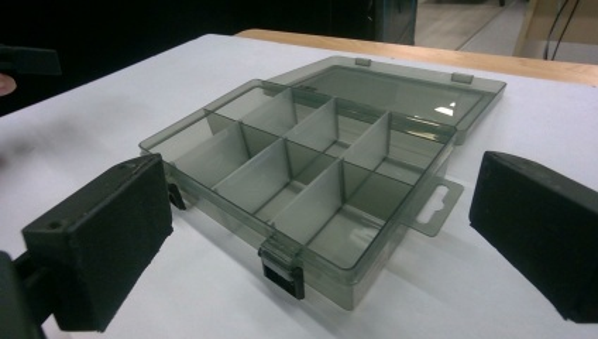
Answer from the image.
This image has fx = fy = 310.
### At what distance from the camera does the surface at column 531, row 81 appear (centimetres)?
30.7 centimetres, roughly.

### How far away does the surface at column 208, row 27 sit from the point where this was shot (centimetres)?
101.9 centimetres or so.

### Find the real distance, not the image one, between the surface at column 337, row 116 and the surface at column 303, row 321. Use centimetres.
About 16.3 centimetres.

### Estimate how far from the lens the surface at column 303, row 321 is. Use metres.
0.158 metres.

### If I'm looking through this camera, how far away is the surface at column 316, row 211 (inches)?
Around 7.4 inches.

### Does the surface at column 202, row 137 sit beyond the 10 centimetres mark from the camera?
Yep.

